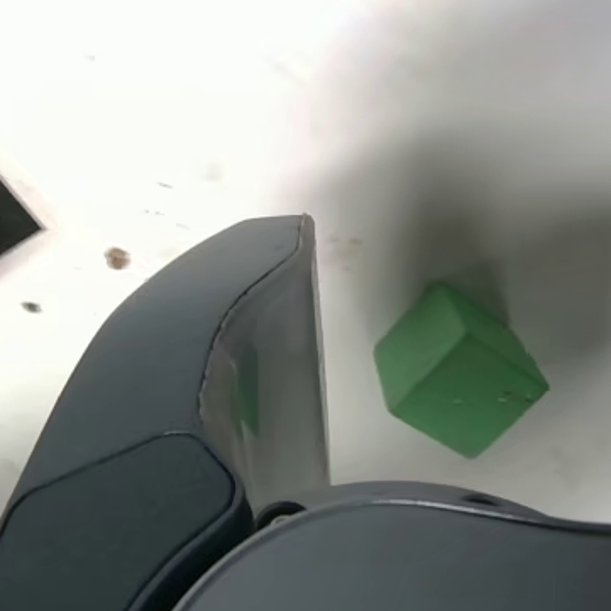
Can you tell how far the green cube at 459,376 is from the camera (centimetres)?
21.9 centimetres
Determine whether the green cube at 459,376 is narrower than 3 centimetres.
no
